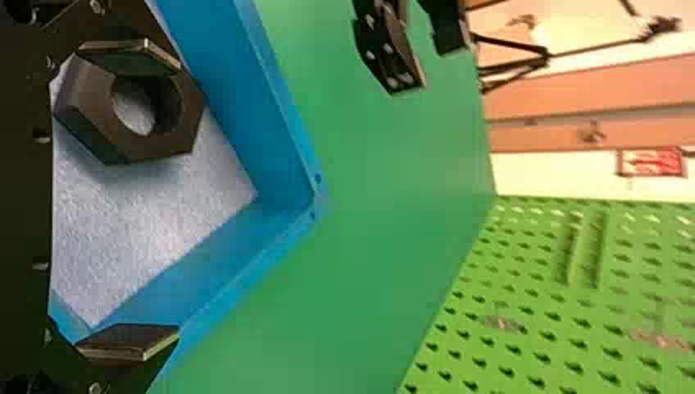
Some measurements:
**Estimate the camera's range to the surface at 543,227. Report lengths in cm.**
Roughly 91.5 centimeters.

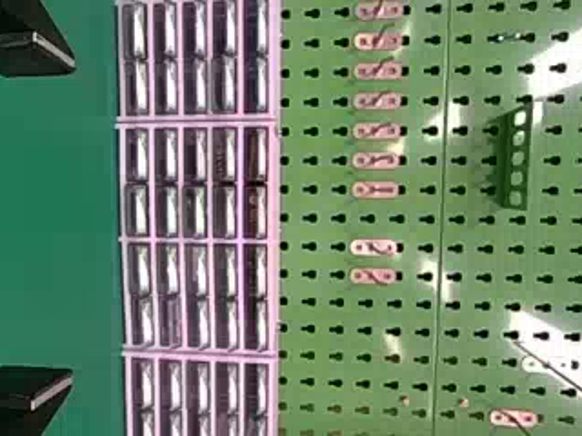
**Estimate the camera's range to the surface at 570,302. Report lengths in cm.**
Roughly 68.1 centimeters.

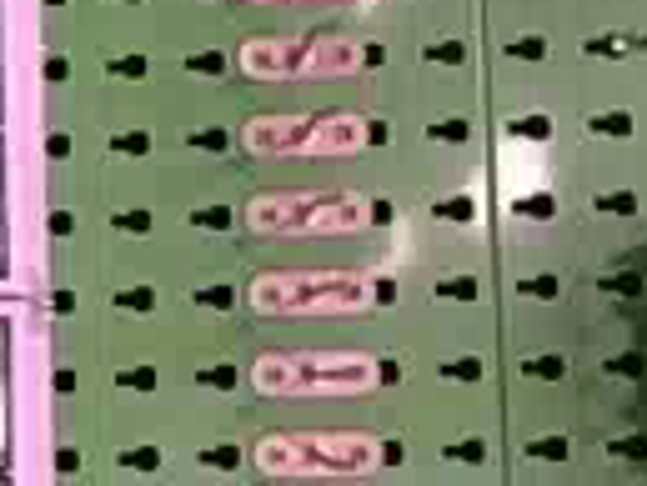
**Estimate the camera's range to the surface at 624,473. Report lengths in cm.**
Roughly 70.8 centimeters.

